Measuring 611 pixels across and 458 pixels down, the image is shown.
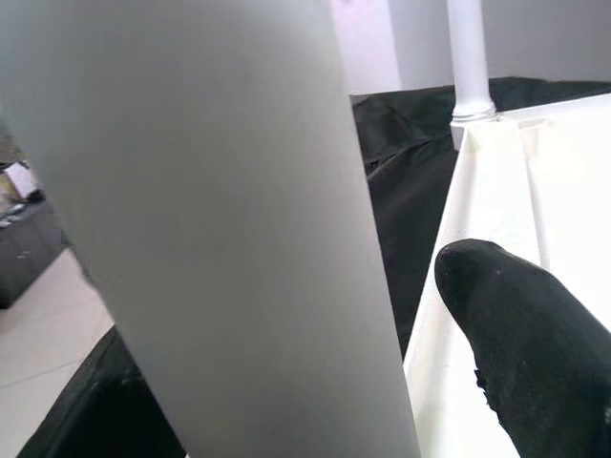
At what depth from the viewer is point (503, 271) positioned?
0.244 feet

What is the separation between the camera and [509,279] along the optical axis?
2.83 inches

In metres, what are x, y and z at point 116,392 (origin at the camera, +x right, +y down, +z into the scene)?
(-0.029, 0.027, 0.060)

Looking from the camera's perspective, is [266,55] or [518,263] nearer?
[266,55]

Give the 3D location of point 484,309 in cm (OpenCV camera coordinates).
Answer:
(3.7, 1.8, 7.7)

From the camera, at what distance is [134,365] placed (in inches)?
2.43

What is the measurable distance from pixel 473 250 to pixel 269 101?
0.06 metres

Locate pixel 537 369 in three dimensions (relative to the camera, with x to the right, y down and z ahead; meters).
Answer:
(0.039, 0.024, 0.062)

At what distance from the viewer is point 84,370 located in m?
0.06

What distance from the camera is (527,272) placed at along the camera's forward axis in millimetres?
72

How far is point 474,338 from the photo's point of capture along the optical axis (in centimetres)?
8.2

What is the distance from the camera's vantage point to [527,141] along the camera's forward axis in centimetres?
39.5

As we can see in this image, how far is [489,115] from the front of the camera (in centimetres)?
47.2

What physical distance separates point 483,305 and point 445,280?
1.6 centimetres

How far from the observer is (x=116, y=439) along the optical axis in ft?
0.20

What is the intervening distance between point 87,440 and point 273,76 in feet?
0.20

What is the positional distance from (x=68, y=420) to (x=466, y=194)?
309 millimetres

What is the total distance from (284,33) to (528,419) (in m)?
0.07

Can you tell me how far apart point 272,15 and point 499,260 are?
0.205 ft
